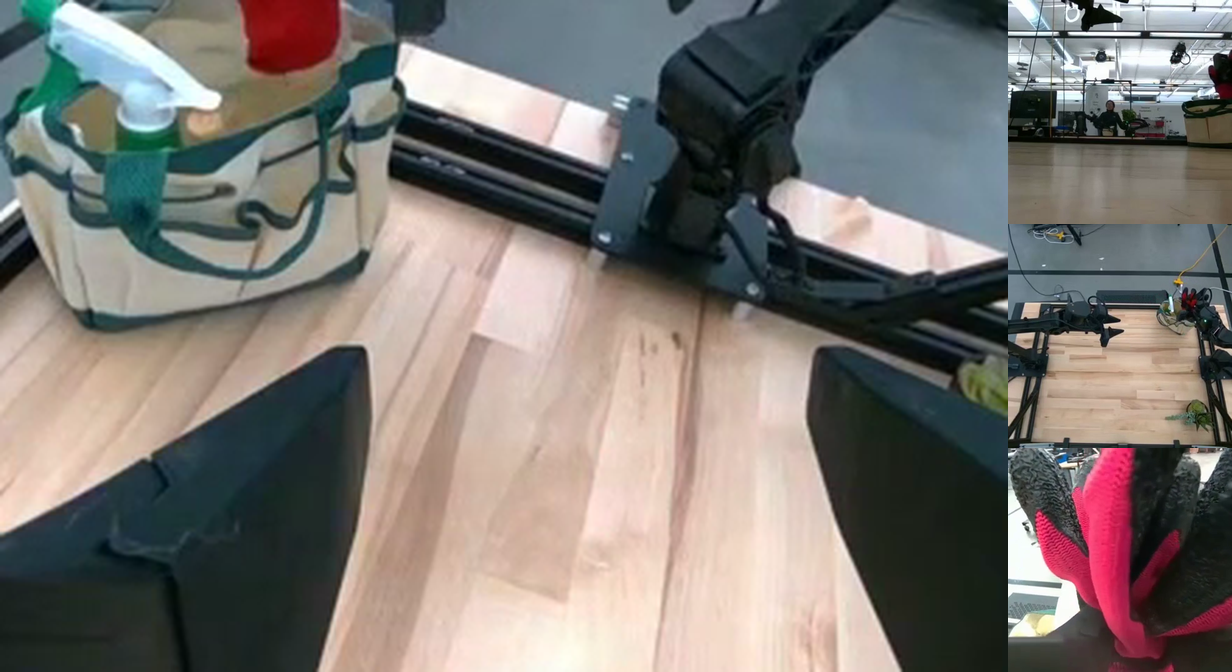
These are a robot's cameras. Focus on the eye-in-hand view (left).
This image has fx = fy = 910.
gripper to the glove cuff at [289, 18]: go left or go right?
Left
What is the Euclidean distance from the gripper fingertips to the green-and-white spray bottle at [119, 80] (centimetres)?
38.2 cm
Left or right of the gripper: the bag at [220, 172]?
Left
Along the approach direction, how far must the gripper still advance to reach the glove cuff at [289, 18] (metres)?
0.365 m
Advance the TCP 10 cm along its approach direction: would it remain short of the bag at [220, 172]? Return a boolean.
True
